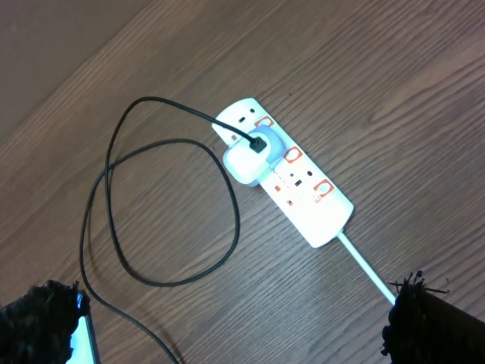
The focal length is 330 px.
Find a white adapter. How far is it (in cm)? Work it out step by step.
Position in the image: (279, 168)
Endpoints: (291, 222), (333, 183)
Size in pixels = √((333 − 291)² + (222 − 183)²) = 57 px
Physical size ≈ 6.5 cm
Depth = focal length × physical size ÷ size in pixels = 330 × 6.5 ÷ 57 = 37.6 cm
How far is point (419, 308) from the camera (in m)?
0.08
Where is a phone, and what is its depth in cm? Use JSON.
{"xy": [82, 340], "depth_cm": 44.5}
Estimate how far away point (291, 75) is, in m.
0.44
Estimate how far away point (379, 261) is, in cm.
36.6
